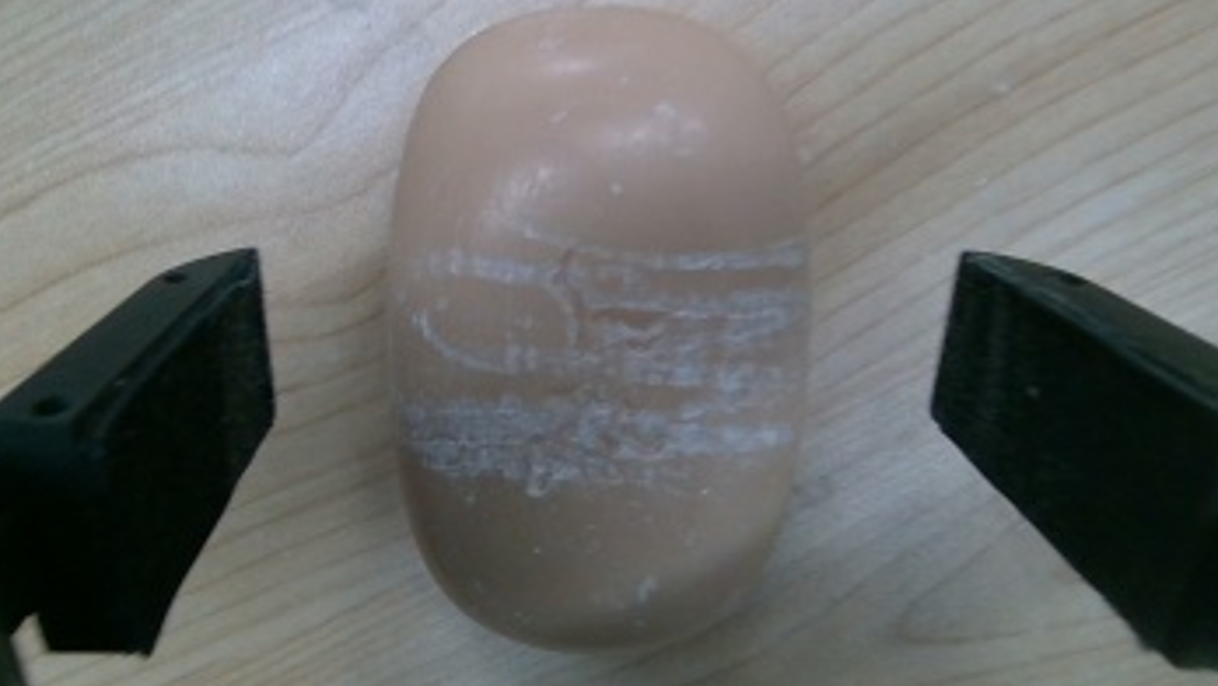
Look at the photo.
**Could you tell me the width of the peach-coloured oval soap bar located at <600, 281>?
(A) 1 cm
(B) 3 cm
(C) 2 cm
(D) 5 cm**
D

**I want to know how far the peach-coloured oval soap bar located at <600, 281> is from the camera.
(A) 9 cm
(B) 20 cm
(C) 41 cm
(D) 87 cm**
A

**Before I go further, how long is the peach-coloured oval soap bar located at <600, 281>?
(A) 4 cm
(B) 2 cm
(C) 9 cm**
C

